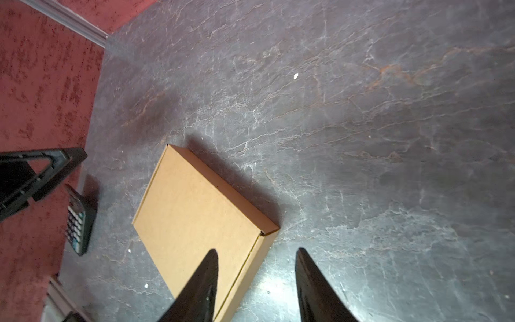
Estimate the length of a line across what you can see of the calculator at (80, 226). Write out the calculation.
Physical size ≈ 14.0 cm
Edge pixels: (80, 195), (81, 255)
Size in pixels = √((81 − 80)² + (255 − 195)²) = 60 px
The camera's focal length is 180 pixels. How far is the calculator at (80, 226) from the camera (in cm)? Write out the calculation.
Distance = focal length × physical size / size in pixels = 180 × 14.0 / 60 = 42.0 cm
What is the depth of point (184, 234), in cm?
23.3
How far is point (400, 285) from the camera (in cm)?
15.4
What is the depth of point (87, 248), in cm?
44.5
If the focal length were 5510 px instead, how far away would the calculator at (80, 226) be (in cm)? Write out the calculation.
Distance = focal length × physical size / size in pixels = 5510 × 14.0 / 60 = 1285.7 cm
